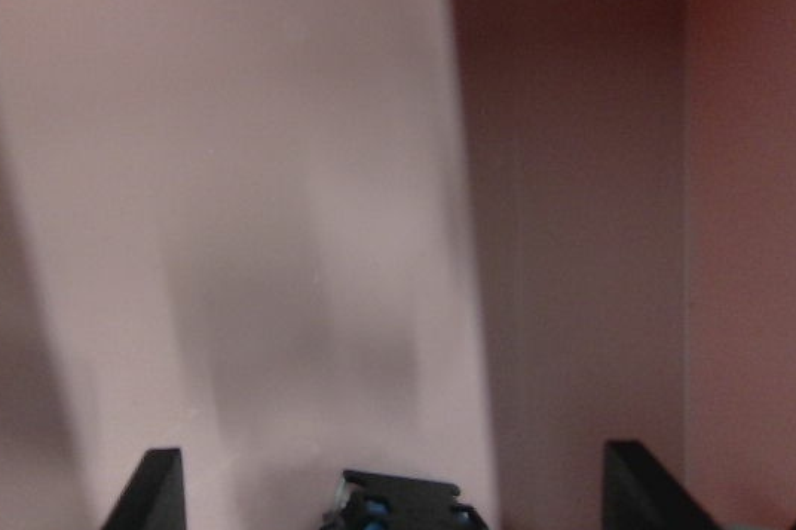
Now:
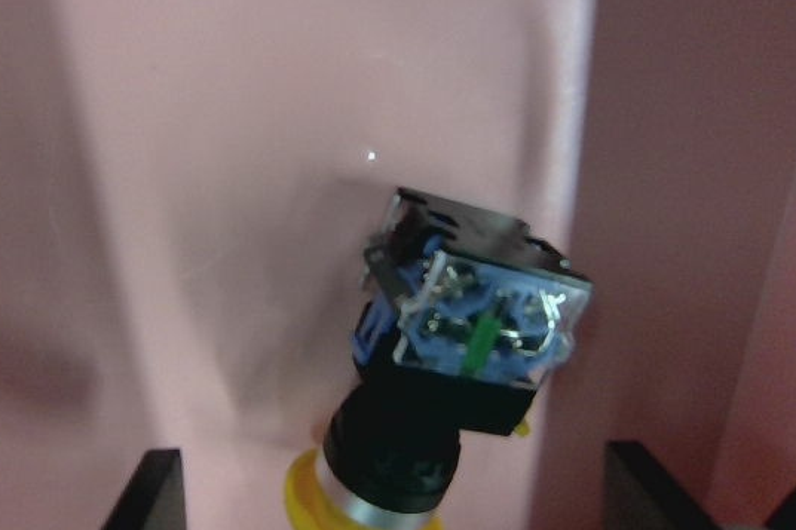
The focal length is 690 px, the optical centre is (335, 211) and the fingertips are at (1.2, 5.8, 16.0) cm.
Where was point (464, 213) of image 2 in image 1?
[398, 490]
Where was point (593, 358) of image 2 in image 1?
out of view
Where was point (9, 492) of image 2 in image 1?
out of view
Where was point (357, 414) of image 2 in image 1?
out of view
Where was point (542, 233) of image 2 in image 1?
[470, 496]
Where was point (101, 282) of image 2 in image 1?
out of view
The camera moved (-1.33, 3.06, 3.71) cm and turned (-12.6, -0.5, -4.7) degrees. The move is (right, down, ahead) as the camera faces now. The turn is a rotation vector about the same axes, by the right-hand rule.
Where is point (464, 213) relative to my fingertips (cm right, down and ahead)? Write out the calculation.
Match in image 1: (398, 490)
Lens distortion: small
Without the rotation = (398, 490) rotated by (12.6, 0.5, 4.7) degrees = (384, 330)
Disparity in y = 330 - 213 = 117 px
Pixels from centre = 330 - 211 = 119 px
Depth = (focal length * move down - pixels from centre * move ahead) / disparity = (690 * 3.06 - 119 * 3.71) / 117 = (2111.4 - 441.49) / 117 = 1669.91 / 117 = 14.3 cm
Right of the camera = (x - centre x) * depth / focal length = (464 - 335) * 14.3 / 690 = 2.7 cm
Down from the camera = (y - centre y) * depth / focal length = (213 - 211) * 14.3 / 690 = 0.0 cm
Offset = (right, down, depth) - fingertips = (2.7, 0.0, 14.3) - (1.2, 5.8, 16.0) = (1.5, -5.8, -1.7) cm
Between the fingers? no
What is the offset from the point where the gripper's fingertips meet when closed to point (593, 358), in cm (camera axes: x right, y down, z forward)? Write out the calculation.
Match in image 1: out of view, so can't triangulate
Depth by eye ~ 17.7 cm
Right of the camera = (x - centre x) * depth / focal length = (593 - 335) * 17.7 / 690 = 6.6 cm
Down from the camera = (y - centre y) * depth / focal length = (358 - 211) * 17.7 / 690 = 3.8 cm
Offset = (right, down, depth) - fingertips = (6.6, 3.8, 17.7) - (1.2, 5.8, 16.0) = (5.4, -2.0, 1.7) cm
Between the fingers? no
